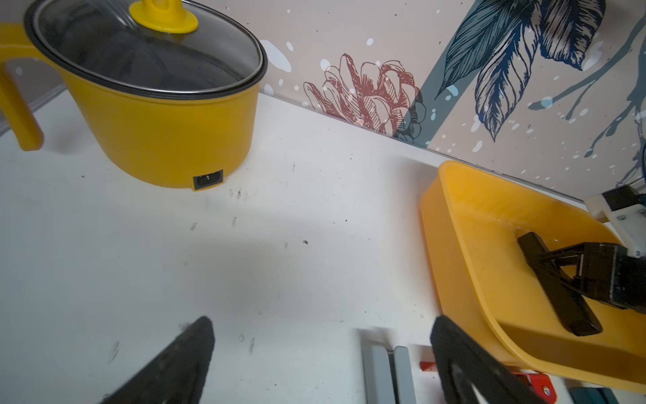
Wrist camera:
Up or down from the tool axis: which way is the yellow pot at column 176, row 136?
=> Up
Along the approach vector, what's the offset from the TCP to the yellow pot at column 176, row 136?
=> Approx. 13.4 centimetres
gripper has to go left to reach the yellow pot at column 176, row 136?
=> Yes
